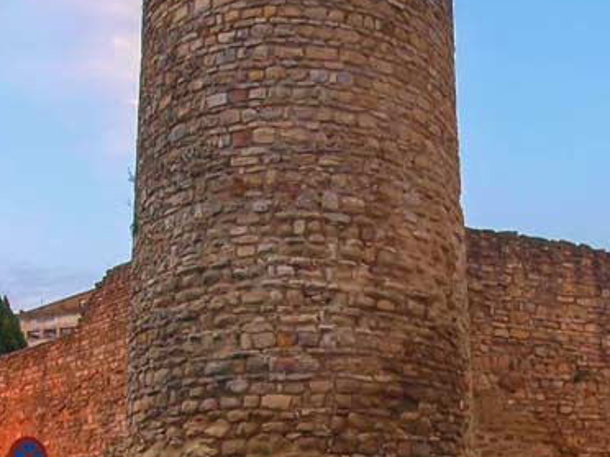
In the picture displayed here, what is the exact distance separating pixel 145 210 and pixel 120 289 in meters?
6.34

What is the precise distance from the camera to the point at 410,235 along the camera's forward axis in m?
10.6

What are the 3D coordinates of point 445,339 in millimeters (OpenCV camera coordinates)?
(1483, 1177, 10668)

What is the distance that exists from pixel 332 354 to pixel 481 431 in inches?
205

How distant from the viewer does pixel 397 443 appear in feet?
32.3

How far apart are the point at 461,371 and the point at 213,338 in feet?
8.87

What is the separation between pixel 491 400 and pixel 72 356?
8.09 m

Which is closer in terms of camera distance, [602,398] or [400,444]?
[400,444]

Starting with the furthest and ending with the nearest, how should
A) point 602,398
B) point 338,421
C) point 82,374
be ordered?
1. point 82,374
2. point 602,398
3. point 338,421

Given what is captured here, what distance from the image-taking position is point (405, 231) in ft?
34.8

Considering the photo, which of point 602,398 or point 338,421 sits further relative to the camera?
point 602,398

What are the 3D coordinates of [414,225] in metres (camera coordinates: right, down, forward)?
(1.15, -0.03, 10.71)

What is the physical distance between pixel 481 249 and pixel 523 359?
1754mm

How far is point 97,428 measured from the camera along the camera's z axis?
1743 cm

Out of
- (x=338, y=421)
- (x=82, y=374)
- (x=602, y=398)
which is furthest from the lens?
(x=82, y=374)

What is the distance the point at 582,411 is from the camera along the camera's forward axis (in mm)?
15093

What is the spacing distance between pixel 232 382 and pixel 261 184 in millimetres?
1998

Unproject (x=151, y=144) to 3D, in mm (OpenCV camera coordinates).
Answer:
(-1644, -899, 11422)

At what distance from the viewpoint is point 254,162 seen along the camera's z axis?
10431 mm

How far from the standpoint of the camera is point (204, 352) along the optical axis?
33.2 feet

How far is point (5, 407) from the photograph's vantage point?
21.0 m

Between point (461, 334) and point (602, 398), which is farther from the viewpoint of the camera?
point (602, 398)

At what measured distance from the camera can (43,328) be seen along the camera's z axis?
210 ft
